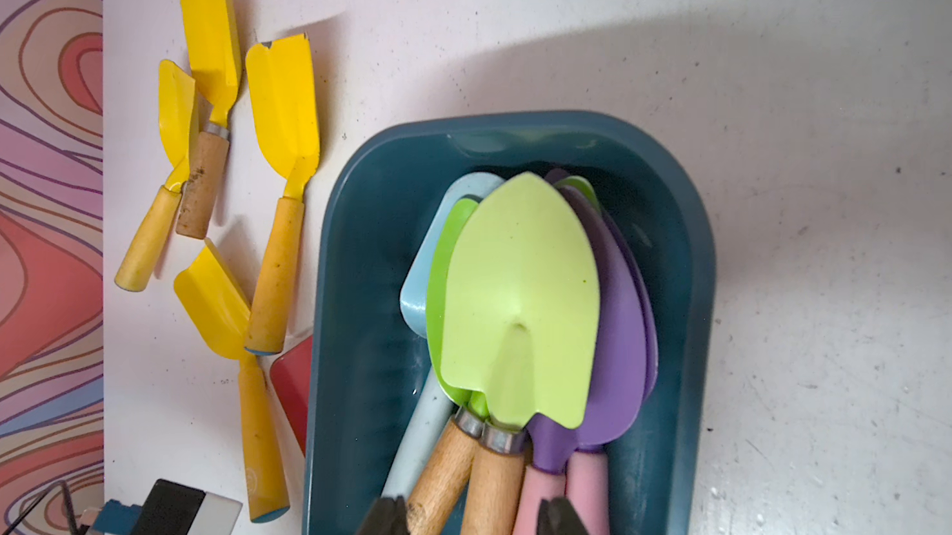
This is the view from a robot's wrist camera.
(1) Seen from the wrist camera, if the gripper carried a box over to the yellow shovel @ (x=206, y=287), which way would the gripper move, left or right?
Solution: Left.
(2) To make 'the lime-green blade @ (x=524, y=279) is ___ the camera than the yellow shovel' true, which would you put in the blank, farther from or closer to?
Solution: Closer to.
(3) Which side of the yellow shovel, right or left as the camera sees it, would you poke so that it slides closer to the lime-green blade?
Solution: Left.
